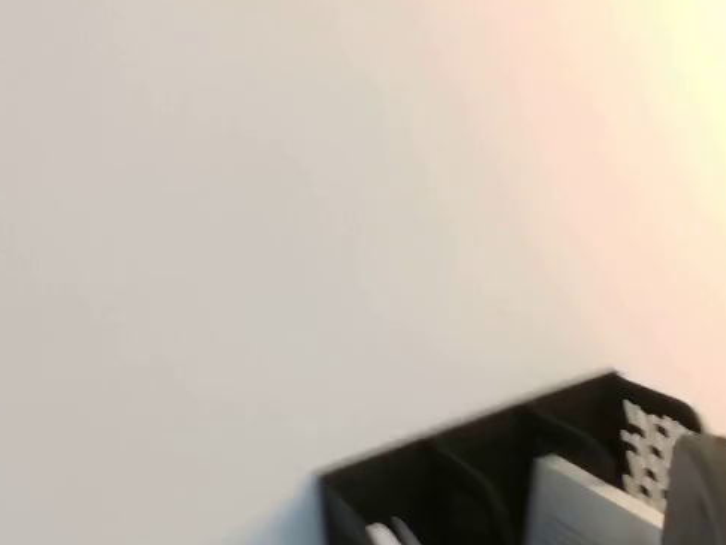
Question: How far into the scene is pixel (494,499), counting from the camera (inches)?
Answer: About 21.6 in from the camera.

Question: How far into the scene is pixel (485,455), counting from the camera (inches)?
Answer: About 23.7 in from the camera.

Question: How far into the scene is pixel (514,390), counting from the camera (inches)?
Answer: About 24.8 in from the camera.

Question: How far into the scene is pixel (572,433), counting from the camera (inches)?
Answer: About 23.1 in from the camera.

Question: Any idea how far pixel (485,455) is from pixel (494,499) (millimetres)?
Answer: 55 mm

